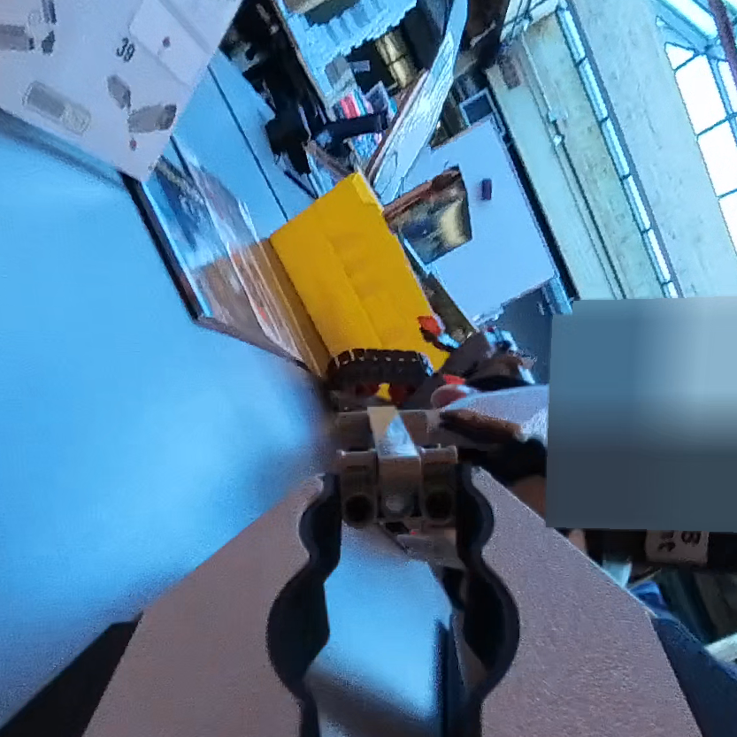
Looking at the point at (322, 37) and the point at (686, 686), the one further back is the point at (322, 37).
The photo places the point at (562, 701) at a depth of 7 centimeters.
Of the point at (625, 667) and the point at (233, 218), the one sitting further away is the point at (233, 218).
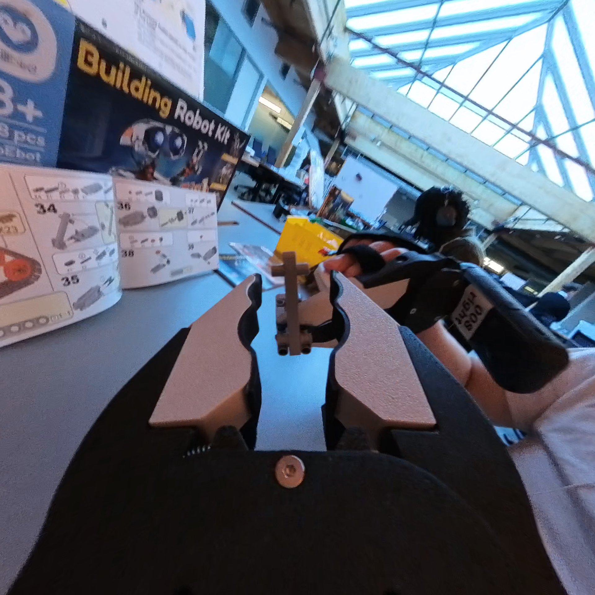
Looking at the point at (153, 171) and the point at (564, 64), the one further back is the point at (564, 64).
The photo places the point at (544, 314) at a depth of 333 centimeters.
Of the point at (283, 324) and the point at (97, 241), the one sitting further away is the point at (97, 241).
